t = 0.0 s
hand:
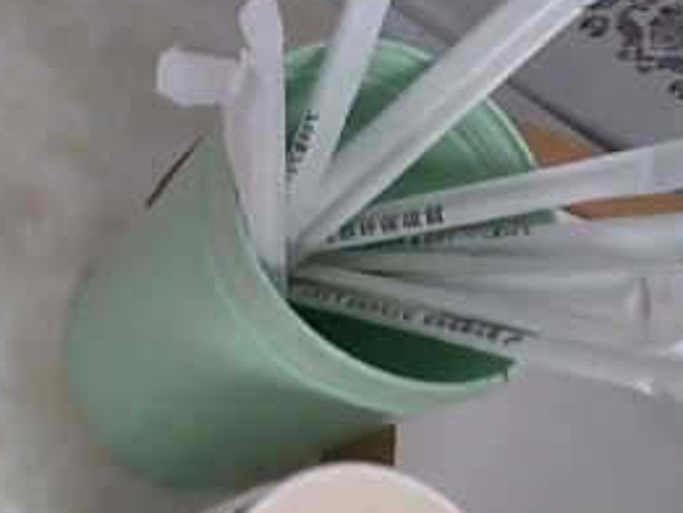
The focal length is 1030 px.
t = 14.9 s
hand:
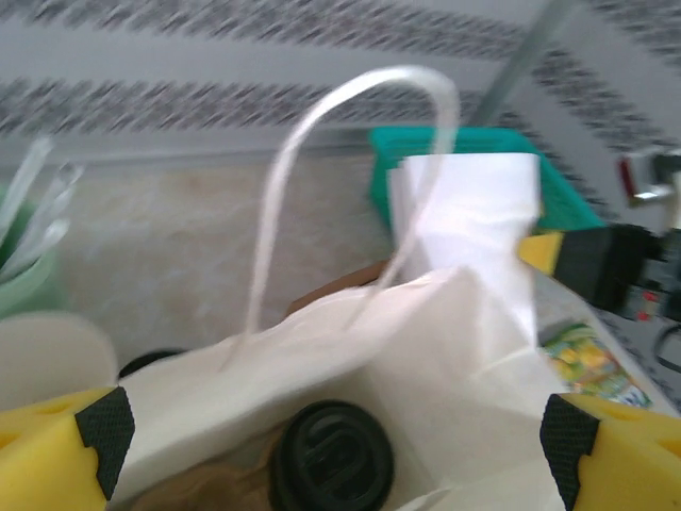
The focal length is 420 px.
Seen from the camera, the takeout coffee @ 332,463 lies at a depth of 298 mm.
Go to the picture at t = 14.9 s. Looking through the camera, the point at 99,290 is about 443 mm away.
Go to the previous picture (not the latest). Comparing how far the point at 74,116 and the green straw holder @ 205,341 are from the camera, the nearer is the green straw holder @ 205,341.
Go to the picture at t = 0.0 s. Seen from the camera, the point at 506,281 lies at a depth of 298 mm.
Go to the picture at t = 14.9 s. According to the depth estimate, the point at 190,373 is 214 mm from the camera.
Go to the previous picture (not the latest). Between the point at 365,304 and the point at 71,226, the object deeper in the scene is the point at 71,226.
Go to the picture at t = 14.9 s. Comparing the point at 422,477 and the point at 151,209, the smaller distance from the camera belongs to the point at 422,477.
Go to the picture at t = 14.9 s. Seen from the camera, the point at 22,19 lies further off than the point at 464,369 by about 142 mm.
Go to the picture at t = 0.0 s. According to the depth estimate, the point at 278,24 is 217 mm from the camera.
